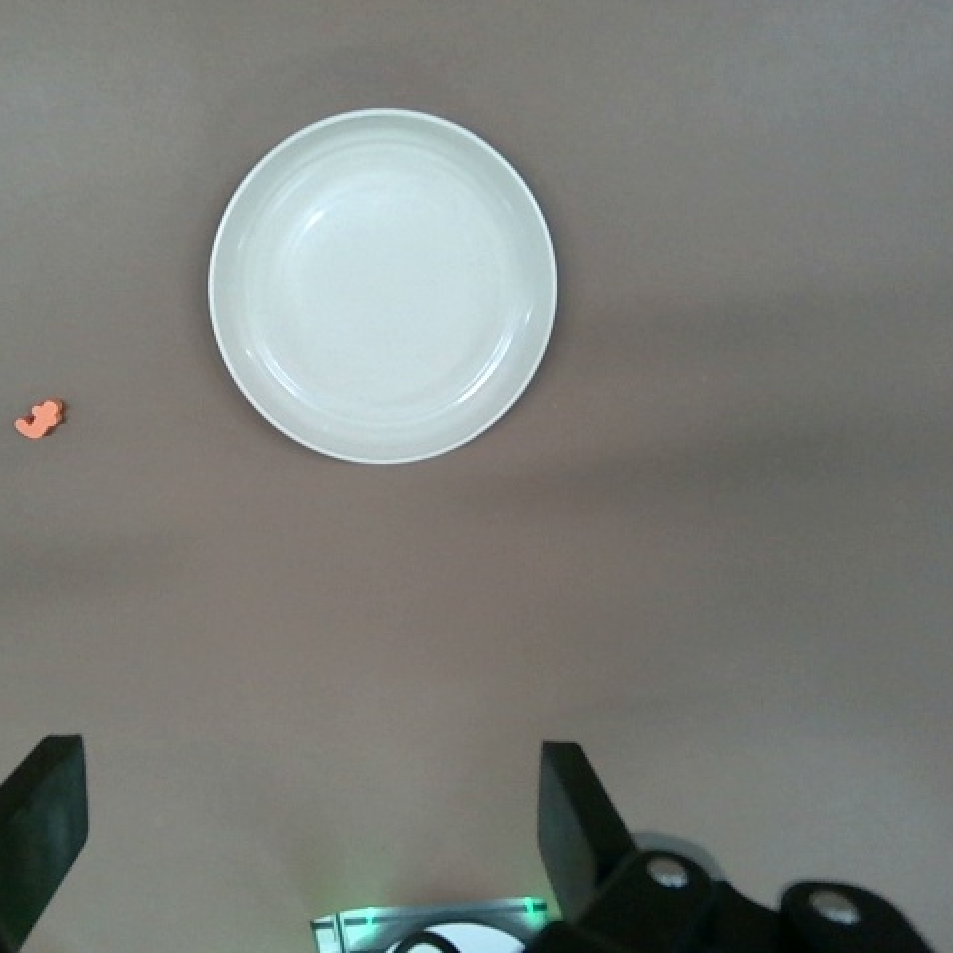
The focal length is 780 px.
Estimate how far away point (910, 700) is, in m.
0.56
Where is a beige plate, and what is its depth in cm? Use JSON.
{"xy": [380, 286], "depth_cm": 45.6}
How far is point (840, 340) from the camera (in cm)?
46.8
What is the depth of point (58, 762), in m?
0.14
